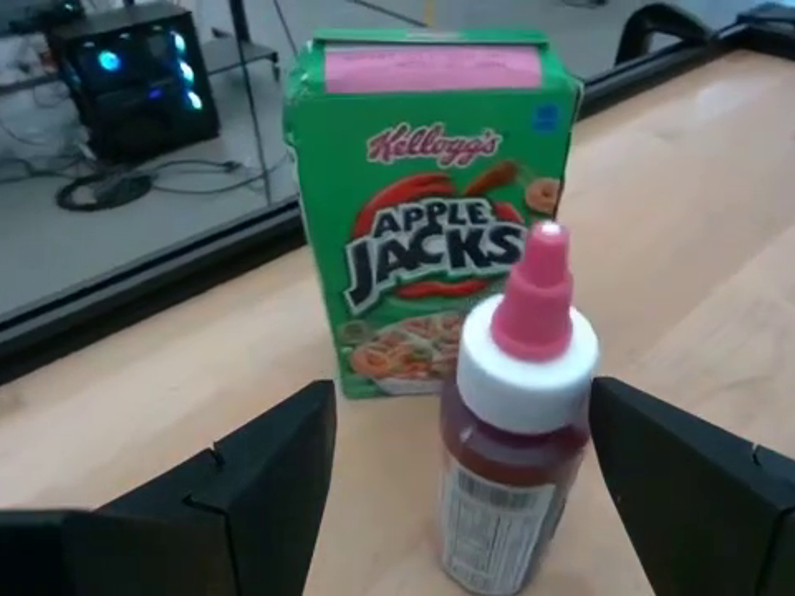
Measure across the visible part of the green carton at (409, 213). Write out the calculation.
Physical span ≈ 7.4 cm
Edges: (304, 213), (556, 215)
Span in pixels = √((556 - 304)² + (215 - 213)²) = 252 px
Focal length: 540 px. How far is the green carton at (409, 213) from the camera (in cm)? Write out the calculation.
Depth = focal length · physical span / span in pixels = 540 · 7.4 / 252 = 15.9 cm
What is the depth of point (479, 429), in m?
0.11
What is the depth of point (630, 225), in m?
0.29
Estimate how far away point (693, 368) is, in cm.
22.2
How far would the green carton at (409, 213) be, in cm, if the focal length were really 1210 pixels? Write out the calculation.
Depth = focal length · physical span / span in pixels = 1210 · 7.4 / 252 = 35.5 cm
